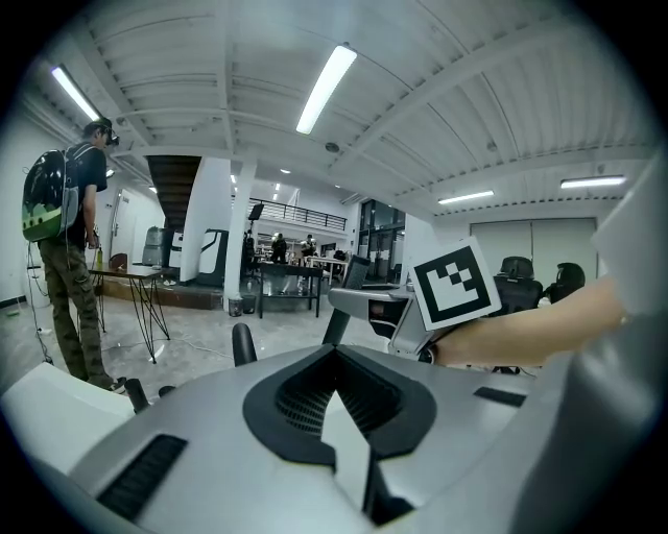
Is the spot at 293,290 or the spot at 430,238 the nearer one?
Out of the spot at 293,290 and the spot at 430,238, closest to the camera is the spot at 293,290.
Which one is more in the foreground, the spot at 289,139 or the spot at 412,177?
Between the spot at 412,177 and the spot at 289,139, the nearer to the camera turns out to be the spot at 289,139.
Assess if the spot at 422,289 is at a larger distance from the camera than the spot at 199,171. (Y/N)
N
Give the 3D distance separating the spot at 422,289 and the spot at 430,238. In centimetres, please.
The estimated distance from the spot at 430,238 to the spot at 422,289 is 550 cm.
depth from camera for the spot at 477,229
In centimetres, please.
The camera is separated from the spot at 477,229 by 354 cm.
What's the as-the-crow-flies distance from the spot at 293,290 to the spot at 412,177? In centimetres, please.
The 3D distance between the spot at 293,290 and the spot at 412,177 comes to 319 cm.
